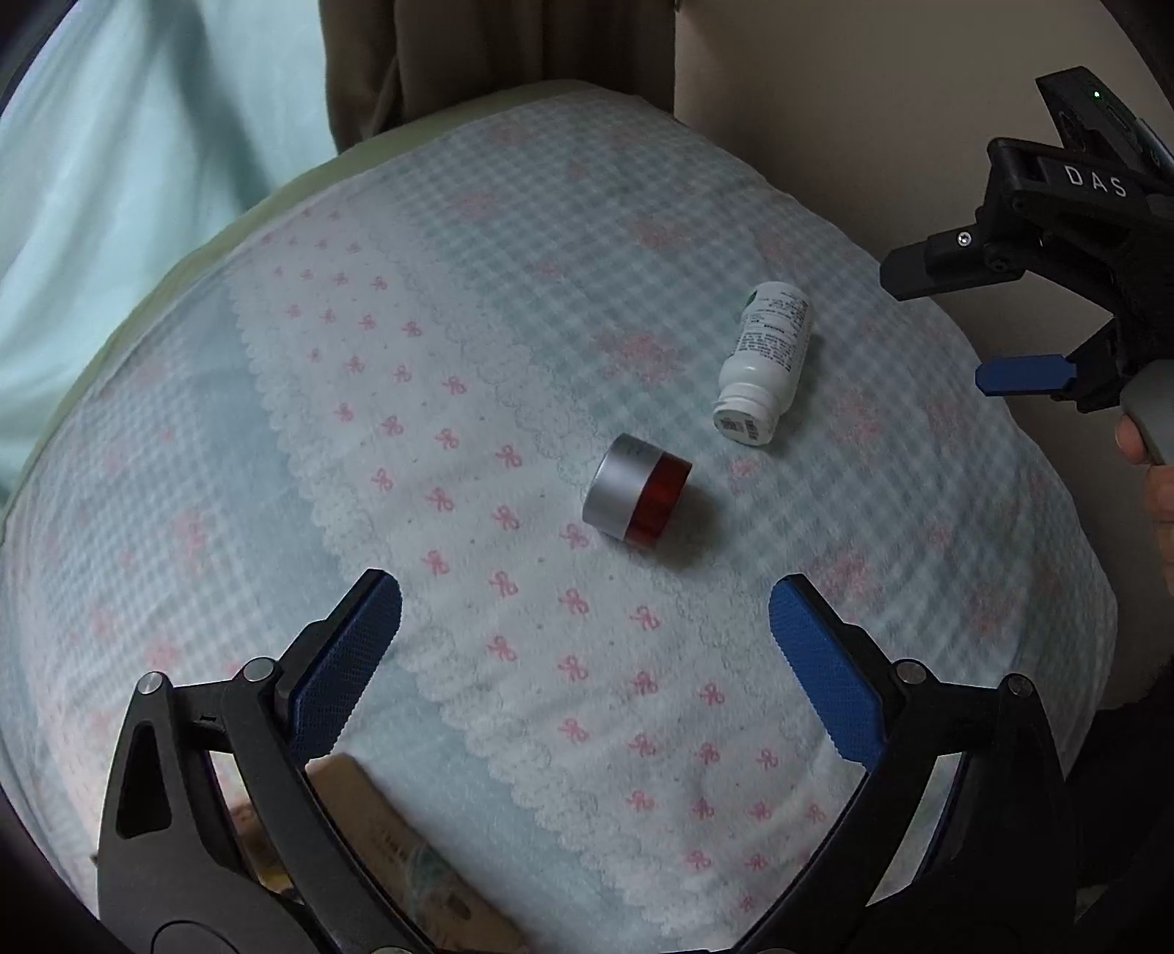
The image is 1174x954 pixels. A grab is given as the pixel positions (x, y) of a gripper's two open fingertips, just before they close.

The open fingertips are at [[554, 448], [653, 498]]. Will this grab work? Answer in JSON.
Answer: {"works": false, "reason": "finger_hits_object"}

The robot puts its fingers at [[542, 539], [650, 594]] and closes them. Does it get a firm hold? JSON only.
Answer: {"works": false, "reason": "misses"}

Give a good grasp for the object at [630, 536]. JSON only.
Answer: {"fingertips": [[579, 471], [683, 523]]}

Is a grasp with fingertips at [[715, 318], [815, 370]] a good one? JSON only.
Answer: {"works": true}

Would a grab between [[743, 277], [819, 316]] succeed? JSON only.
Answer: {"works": false, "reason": "slips"}

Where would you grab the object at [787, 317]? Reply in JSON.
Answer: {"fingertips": [[715, 342], [805, 385]]}

